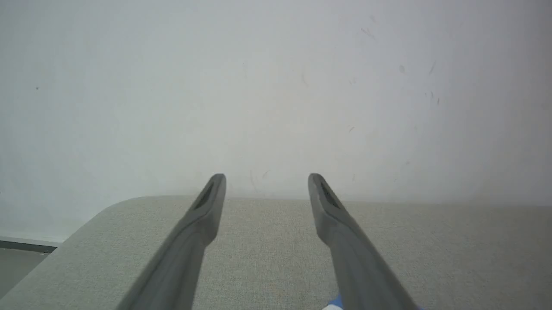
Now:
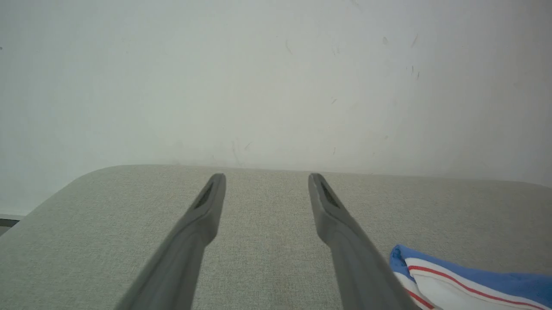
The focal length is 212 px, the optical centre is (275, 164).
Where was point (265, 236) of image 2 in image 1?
[287, 281]
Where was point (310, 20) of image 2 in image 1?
[325, 54]
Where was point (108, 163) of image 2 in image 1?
[130, 192]
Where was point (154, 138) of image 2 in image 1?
[175, 167]
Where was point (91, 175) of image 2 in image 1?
[115, 208]
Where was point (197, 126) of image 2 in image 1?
[216, 156]
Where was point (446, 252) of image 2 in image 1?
[482, 300]
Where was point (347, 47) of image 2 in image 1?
[363, 77]
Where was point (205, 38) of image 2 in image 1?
[225, 74]
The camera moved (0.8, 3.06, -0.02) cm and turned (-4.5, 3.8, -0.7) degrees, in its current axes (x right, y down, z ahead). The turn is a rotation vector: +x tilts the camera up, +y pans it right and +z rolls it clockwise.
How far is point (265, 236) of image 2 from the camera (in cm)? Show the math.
In image 1: (287, 281)
Lens distortion: small
Corrected for the turn = (287, 281) rotated by (4.5, -3.8, 0.7) degrees = (271, 260)
Parallax in y = 260 − 236 = 24 px
Pixels from centre = 260 − 164 = 96 px
Depth = (focal length × move down − pixels from centre × move ahead) ÷ parallax = (212 × 3.06 − 96 × (-0.02)) ÷ 24 = (648.72 − (-1.92)) ÷ 24 = 650.64 ÷ 24 = 27.1 cm
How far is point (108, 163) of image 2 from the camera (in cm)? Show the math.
In image 1: (130, 192)
Lens distortion: small
Corrected for the turn = (130, 192) rotated by (4.5, -3.8, 0.7) degrees = (109, 174)
Parallax in y = 174 − 163 = 11 px
Pixels from centre = 174 − 164 = 10 px
Depth = (focal length × move down − pixels from centre × move ahead) ÷ parallax = (212 × 3.06 − 10 × (-0.02)) ÷ 11 = (648.72 − (-0.2)) ÷ 11 = 648.92 ÷ 11 = 59.0 cm
